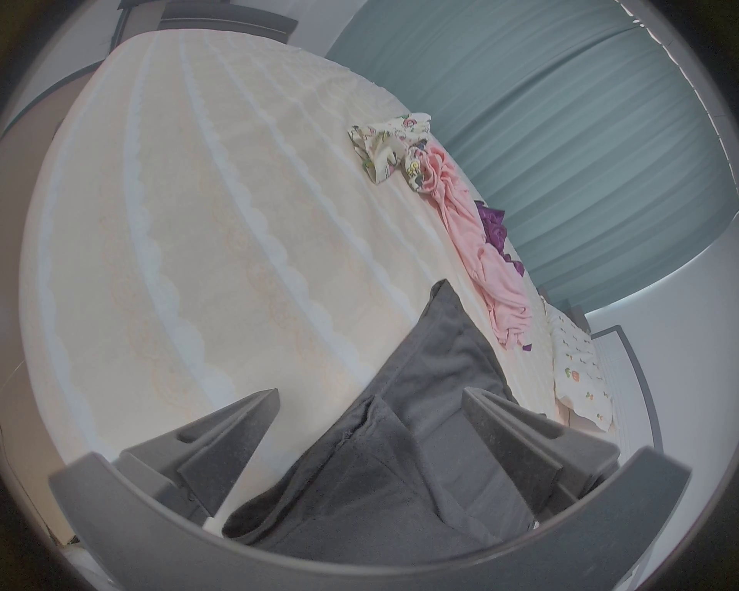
The scene depth at the spot at pixel (241, 358) is 97 millimeters.
The camera's distance to the spot at pixel (432, 152) comes out to 327 millimeters.
Measured point to point, the spot at pixel (499, 158) and the spot at pixel (529, 188) are 283 millimeters apart.
Looking at the spot at pixel (240, 137) and the spot at pixel (499, 158), the camera sits closer to the spot at pixel (240, 137).
The depth of the spot at pixel (196, 307) is 90 millimeters.
Of the spot at pixel (383, 449) and the spot at pixel (529, 188), the one with the larger depth is the spot at pixel (529, 188).
Straight-line distance, the spot at pixel (383, 449) to the spot at pixel (240, 137): 299 millimeters.
